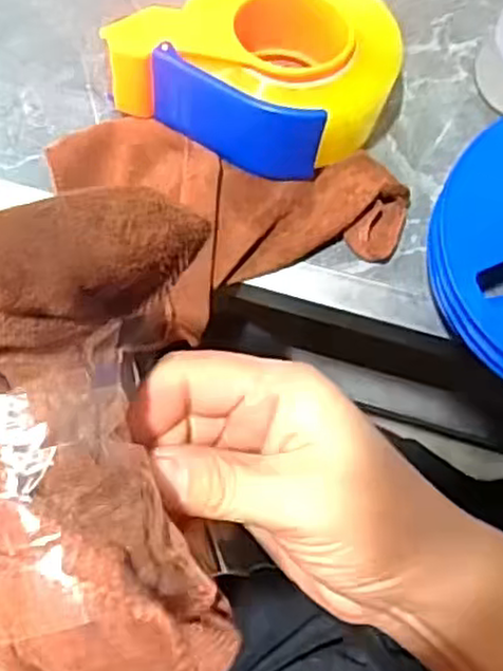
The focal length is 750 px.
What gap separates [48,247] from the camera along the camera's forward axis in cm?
17.1

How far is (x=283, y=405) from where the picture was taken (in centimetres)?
25.1

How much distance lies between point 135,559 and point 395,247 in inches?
13.18

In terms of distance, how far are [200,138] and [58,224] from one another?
31.4 cm

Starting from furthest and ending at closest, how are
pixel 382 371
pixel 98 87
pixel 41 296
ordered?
pixel 382 371 > pixel 98 87 > pixel 41 296

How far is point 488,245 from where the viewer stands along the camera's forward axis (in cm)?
42.3

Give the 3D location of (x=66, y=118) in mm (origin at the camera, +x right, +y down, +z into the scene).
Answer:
(-130, -152, 507)

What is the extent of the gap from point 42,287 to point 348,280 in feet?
1.115

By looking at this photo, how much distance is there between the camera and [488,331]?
41.5 cm

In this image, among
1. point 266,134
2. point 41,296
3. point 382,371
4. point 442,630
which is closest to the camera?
point 41,296

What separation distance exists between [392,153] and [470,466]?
0.568m

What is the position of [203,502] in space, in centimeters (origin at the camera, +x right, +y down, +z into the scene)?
(-1.5, 5.1, 23.4)

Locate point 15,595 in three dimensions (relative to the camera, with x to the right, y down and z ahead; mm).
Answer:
(-60, 65, 186)

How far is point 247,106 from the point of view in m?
0.444

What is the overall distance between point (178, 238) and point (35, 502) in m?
0.077

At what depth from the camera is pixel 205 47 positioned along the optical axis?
0.452 m

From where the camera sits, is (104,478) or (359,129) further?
(359,129)

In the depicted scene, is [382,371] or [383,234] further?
[382,371]

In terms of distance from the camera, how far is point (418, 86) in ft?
1.750

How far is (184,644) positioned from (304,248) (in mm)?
325

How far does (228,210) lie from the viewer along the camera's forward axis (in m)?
0.469

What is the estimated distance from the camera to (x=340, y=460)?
0.244 metres
